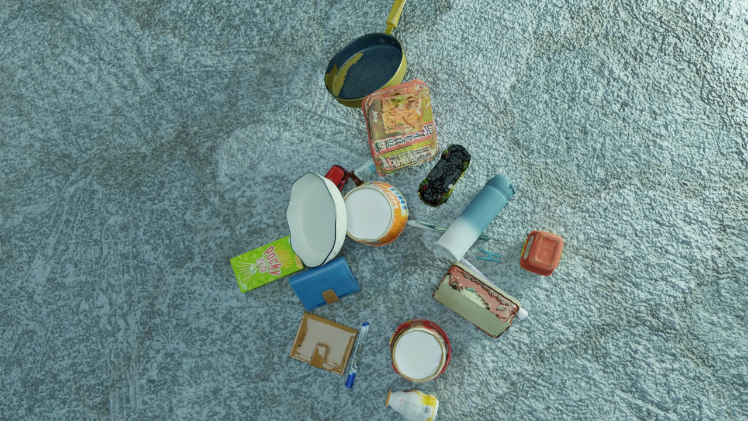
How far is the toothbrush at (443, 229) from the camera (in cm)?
121.4
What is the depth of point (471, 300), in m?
1.098
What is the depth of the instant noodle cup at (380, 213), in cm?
117.8
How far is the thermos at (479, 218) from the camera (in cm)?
117.9
